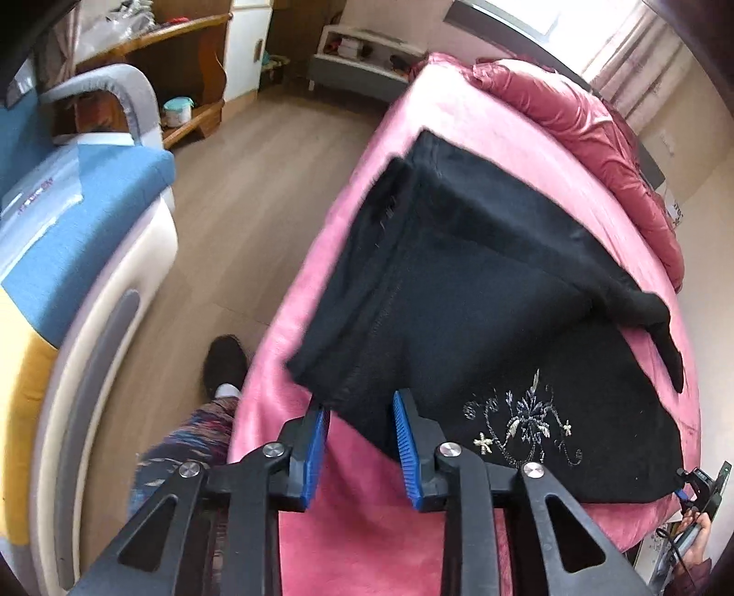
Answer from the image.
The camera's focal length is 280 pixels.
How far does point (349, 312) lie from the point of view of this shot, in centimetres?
14

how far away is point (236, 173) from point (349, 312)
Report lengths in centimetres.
95

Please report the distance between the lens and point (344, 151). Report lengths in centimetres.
102

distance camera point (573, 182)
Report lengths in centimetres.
48

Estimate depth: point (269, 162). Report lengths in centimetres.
88

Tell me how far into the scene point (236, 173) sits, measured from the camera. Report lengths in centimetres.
82

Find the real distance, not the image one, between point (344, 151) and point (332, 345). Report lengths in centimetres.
114

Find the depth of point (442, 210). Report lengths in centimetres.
20

